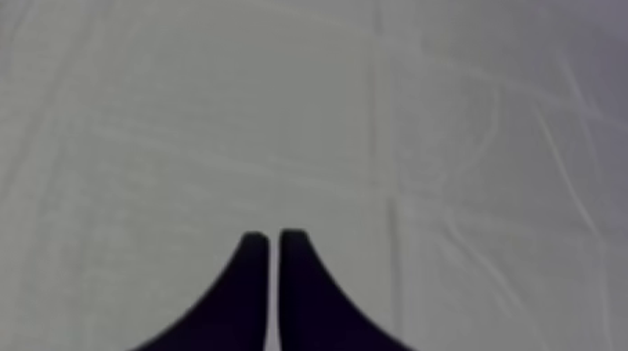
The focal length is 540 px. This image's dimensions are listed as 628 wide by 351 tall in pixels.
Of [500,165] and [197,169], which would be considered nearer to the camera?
[197,169]

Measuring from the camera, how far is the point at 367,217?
34.3 centimetres

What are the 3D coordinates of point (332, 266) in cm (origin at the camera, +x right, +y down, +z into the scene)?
(1.1, 5.3, 31.3)

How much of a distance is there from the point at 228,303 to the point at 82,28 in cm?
36.2

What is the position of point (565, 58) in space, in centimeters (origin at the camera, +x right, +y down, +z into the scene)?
(29.0, -13.1, 56.0)

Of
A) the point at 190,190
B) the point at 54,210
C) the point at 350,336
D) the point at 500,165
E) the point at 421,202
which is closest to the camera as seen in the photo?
the point at 350,336

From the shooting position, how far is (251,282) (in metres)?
0.09

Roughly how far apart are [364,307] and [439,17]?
0.34m

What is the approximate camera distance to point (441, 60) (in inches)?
18.99

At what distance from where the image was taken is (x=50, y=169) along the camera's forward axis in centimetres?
29.5

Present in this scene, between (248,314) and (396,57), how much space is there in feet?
1.35

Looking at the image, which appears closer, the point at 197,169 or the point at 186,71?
the point at 197,169

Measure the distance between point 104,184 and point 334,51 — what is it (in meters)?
0.23

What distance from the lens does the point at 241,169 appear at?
0.34 m

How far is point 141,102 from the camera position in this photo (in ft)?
1.14

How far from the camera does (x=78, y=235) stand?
27.4cm

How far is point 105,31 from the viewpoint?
1.250ft

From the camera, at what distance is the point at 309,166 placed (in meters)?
0.36

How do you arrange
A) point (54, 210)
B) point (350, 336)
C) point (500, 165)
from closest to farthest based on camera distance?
point (350, 336)
point (54, 210)
point (500, 165)

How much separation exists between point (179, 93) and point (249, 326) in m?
0.31

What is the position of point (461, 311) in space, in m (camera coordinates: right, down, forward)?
(0.091, 0.084, 0.316)

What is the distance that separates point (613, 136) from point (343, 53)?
0.30m

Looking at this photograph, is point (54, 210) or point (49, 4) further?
point (49, 4)
